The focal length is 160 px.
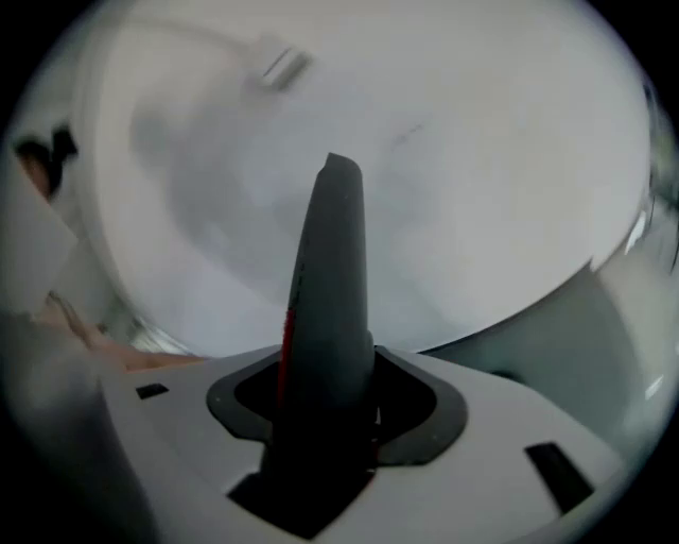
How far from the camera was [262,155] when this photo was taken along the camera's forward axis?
27.4cm

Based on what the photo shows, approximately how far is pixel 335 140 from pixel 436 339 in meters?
0.949

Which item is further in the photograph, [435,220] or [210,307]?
[210,307]

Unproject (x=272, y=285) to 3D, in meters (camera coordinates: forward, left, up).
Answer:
(0.548, 0.243, -0.055)

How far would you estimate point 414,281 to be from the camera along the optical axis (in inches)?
18.66

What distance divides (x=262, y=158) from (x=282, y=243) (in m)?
0.218

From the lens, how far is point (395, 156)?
0.261 metres

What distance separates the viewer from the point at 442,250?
388 millimetres

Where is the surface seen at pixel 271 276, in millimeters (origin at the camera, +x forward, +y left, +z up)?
(518, 233, -23)

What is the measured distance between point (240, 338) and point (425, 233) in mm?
1247

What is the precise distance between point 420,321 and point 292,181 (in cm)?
68.4

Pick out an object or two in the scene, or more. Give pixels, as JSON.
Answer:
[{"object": "dark grey nozzle", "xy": [329, 286]}]

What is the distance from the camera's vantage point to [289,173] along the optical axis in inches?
11.79

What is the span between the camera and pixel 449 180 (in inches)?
10.69

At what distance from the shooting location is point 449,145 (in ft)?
0.743

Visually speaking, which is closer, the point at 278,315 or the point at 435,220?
the point at 435,220

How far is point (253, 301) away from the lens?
0.635m
